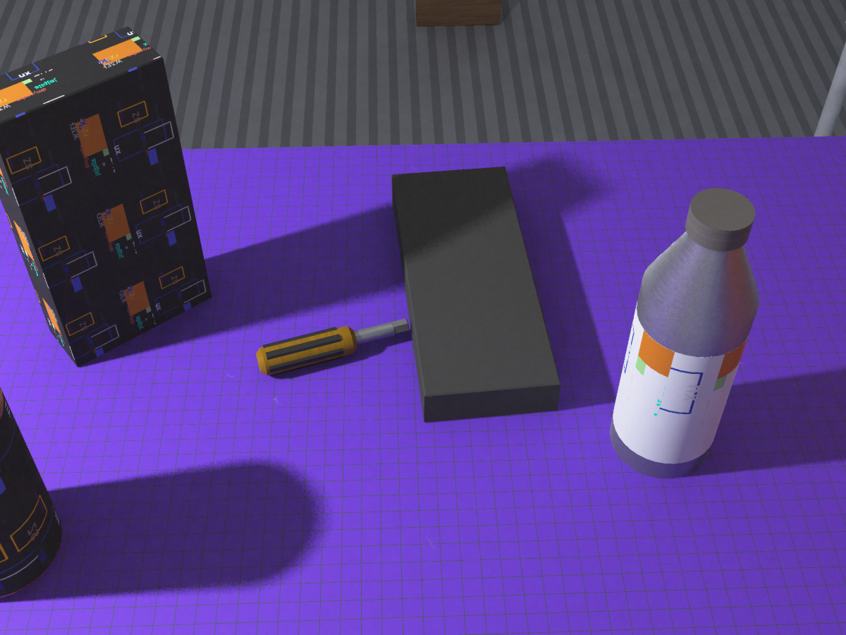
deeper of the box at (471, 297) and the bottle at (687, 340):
The box
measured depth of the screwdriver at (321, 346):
66.3 centimetres
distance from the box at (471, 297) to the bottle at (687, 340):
17.8 centimetres
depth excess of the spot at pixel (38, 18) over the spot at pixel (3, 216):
178.1 centimetres
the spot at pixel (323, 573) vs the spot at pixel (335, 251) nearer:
The spot at pixel (323, 573)
